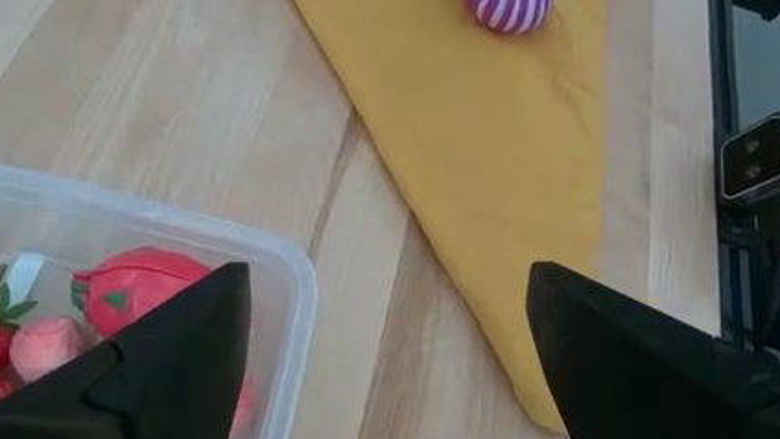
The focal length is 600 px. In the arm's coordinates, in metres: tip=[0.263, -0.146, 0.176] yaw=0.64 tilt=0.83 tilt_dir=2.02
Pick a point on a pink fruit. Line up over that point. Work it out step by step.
Pink fruit: pixel (50, 340)
Going straight down, the gripper lands at: (294, 391)
Gap right in the picture ≈ -0.095 m
Gap up in the picture ≈ 0.017 m
Picture right, in the arm's axes = (cos(yaw), sin(yaw)) = (cos(0.64), sin(0.64)) = (0.802, 0.597)
Picture up, in the arm's axes = (-sin(yaw), cos(yaw)) = (-0.597, 0.802)
Move = gap right · picture right + gap up · picture up = -0.095 · (0.802, 0.597) + 0.017 · (-0.597, 0.802) = (-0.086, -0.043) m
Target = tip + move = (0.263, -0.146) + (-0.086, -0.043) = (0.177, -0.189) m
Length of the move = √((-0.086)² + (-0.043)²) = 0.096 m
Lined up before the move (within 0.02 m)? 0.096 ≥ 0.02, so no
